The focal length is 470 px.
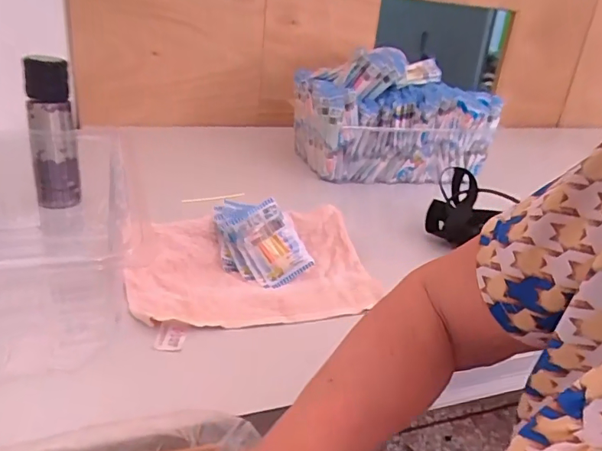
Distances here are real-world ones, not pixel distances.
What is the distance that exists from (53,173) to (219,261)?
34.0 centimetres

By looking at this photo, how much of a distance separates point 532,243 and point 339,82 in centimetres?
82.9

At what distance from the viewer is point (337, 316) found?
1.800 feet

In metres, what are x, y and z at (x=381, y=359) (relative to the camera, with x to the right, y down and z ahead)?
(0.052, 0.087, 0.307)

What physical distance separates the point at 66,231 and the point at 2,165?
0.660 meters

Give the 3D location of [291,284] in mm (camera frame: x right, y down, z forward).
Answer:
(-12, 75, 597)

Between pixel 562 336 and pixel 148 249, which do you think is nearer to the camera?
pixel 562 336

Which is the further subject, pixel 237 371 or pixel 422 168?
pixel 422 168

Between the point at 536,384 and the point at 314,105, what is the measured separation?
32.33 inches

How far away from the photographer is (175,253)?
601 mm

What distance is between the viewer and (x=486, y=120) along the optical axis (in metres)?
1.011

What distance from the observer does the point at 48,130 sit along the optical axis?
73.0 centimetres

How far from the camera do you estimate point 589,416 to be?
206 mm

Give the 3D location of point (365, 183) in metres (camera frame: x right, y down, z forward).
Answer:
(0.140, -0.093, 1.035)

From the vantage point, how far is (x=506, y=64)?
5.262ft

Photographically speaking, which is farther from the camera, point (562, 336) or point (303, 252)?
point (303, 252)

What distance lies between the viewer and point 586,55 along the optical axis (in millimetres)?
1772

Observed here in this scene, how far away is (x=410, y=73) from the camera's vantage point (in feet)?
3.308

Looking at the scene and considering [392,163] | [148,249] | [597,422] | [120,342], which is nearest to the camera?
[597,422]

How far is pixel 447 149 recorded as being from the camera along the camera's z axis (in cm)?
103.9

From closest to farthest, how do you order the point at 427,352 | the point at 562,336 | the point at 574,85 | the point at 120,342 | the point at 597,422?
the point at 597,422
the point at 562,336
the point at 427,352
the point at 120,342
the point at 574,85

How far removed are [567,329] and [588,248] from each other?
0.043m

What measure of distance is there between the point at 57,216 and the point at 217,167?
0.713m
